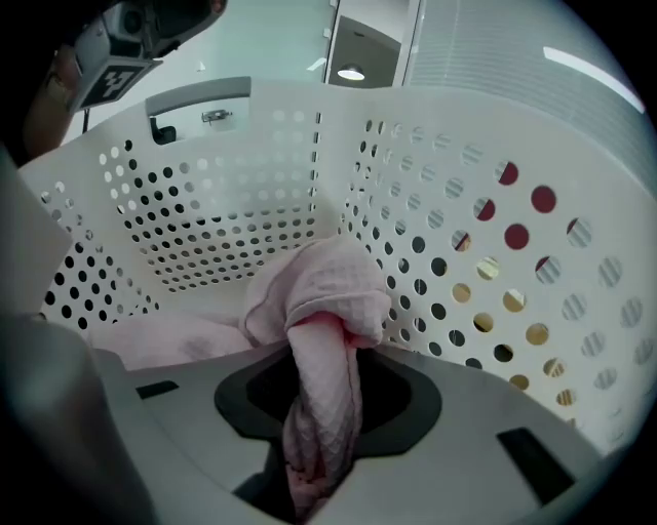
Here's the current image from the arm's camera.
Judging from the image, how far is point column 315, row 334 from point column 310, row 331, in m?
0.003 metres

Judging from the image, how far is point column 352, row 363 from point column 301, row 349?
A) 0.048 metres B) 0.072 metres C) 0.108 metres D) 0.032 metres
D)

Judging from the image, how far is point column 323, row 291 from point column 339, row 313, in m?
0.015 metres

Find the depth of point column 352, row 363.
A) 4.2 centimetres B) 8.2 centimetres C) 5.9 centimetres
B)

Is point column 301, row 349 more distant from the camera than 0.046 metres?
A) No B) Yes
B)

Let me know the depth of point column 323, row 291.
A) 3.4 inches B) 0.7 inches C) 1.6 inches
A)

